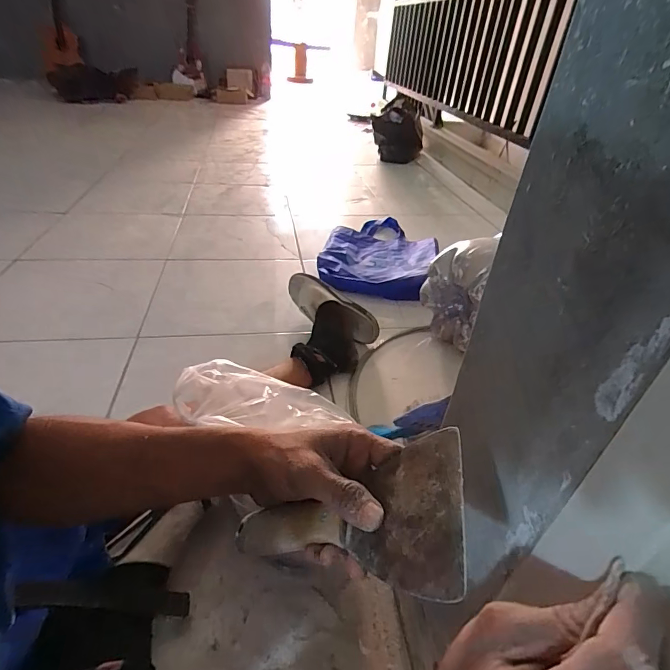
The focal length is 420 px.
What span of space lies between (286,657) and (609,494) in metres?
0.441

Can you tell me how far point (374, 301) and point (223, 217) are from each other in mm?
800

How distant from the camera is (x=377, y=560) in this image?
23.0cm

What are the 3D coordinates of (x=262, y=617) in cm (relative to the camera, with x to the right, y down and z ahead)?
(-8.6, 33.8, 49.7)

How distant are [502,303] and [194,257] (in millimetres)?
1194

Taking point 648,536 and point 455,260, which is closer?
point 648,536

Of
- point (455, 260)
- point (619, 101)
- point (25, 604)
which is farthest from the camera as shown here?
point (455, 260)

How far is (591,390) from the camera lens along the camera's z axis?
197mm

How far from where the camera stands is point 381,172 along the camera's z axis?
8.302 feet

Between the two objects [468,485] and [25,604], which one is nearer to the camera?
[468,485]

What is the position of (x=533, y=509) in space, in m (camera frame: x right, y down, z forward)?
(0.117, 0.103, 0.245)

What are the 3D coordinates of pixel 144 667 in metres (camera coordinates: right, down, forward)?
(-0.192, 0.334, 0.419)

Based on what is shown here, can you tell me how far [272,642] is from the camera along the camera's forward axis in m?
0.477

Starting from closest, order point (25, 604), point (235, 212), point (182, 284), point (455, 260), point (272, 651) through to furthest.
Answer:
point (25, 604), point (272, 651), point (455, 260), point (182, 284), point (235, 212)

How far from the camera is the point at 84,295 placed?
108.1cm

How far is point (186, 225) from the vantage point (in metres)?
1.557

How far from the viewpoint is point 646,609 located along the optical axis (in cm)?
15.8

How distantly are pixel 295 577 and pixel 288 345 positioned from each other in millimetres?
521

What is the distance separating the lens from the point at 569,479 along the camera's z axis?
214 mm

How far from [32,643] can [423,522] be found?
1.318 ft

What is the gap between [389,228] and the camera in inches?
63.13

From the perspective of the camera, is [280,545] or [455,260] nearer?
[280,545]

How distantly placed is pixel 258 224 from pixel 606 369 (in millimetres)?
1545
